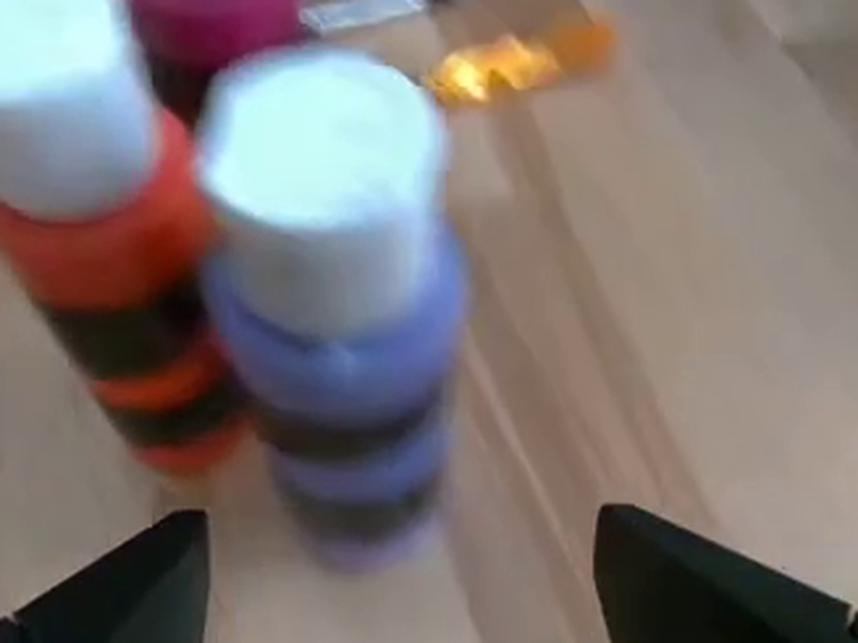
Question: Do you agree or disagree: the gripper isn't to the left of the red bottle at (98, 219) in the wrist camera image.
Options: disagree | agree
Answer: agree

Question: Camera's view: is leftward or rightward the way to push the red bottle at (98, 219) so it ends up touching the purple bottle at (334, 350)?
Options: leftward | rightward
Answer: rightward

